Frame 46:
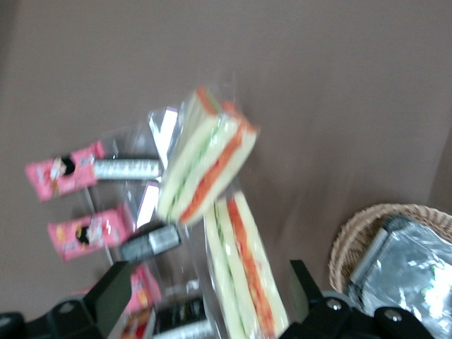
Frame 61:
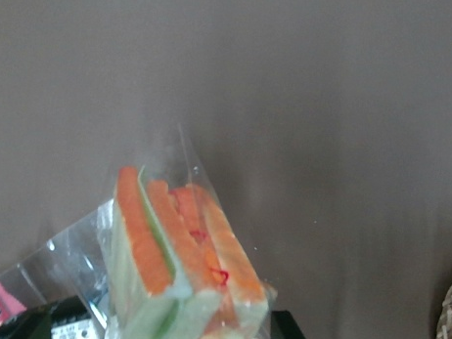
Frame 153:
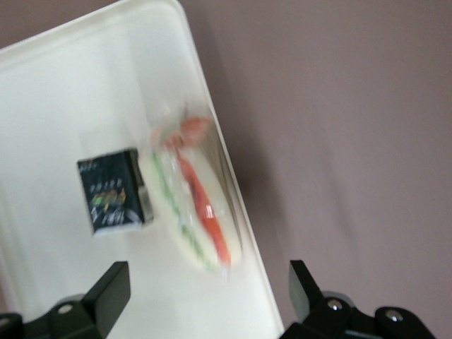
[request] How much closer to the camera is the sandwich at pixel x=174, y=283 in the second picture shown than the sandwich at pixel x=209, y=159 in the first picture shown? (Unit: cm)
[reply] 10.7 cm
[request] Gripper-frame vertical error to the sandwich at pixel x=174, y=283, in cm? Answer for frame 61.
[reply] up by 2.6 cm
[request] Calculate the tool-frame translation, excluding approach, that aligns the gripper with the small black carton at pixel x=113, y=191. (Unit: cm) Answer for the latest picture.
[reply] left by 9.8 cm, up by 2.1 cm
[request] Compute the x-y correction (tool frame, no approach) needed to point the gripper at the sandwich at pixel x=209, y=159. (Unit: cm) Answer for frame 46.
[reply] left by 0.7 cm, up by 5.2 cm
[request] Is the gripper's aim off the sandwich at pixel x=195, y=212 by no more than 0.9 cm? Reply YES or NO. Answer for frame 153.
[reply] NO
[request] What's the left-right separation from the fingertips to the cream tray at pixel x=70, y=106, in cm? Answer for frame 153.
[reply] left by 15.7 cm
